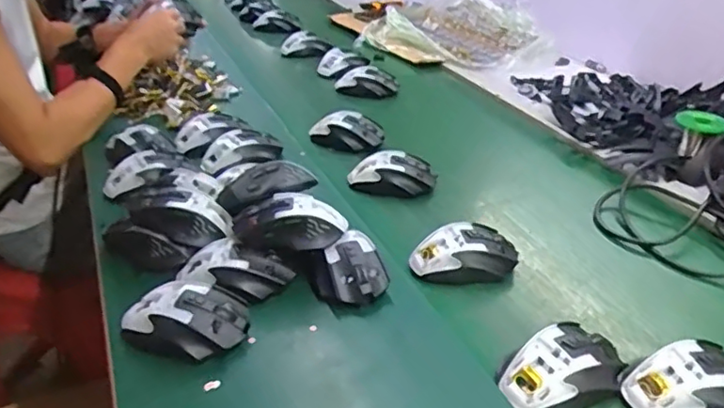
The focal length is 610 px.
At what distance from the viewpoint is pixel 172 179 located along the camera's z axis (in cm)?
72.1

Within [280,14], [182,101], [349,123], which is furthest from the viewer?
[280,14]

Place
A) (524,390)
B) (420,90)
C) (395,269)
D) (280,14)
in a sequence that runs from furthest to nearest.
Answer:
(280,14)
(420,90)
(395,269)
(524,390)

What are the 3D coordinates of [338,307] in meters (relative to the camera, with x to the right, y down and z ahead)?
(-0.023, 0.102, 0.599)

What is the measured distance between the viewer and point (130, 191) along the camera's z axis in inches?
29.60

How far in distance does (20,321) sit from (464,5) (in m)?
1.147

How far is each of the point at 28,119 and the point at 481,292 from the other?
2.767 feet

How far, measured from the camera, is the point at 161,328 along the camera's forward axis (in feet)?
1.807

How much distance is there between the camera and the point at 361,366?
0.540 metres

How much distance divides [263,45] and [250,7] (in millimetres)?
108

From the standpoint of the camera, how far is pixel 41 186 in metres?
0.971

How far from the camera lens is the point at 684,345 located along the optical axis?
51.9 centimetres

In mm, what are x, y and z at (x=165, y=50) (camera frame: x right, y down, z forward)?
(-344, -268, 1064)

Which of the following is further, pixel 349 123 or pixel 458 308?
pixel 349 123

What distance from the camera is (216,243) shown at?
63.3 centimetres

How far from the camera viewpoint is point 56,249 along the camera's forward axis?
1.001 metres

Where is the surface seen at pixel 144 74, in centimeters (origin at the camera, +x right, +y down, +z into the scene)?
(-36.3, -21.6, 101.7)

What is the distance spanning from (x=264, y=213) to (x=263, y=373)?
16.4 cm

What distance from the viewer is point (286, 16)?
143.0 centimetres

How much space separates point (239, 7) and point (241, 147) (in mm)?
826

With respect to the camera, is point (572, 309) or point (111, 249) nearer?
point (572, 309)

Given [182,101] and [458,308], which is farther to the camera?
[182,101]

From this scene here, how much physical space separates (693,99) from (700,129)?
0.683 feet
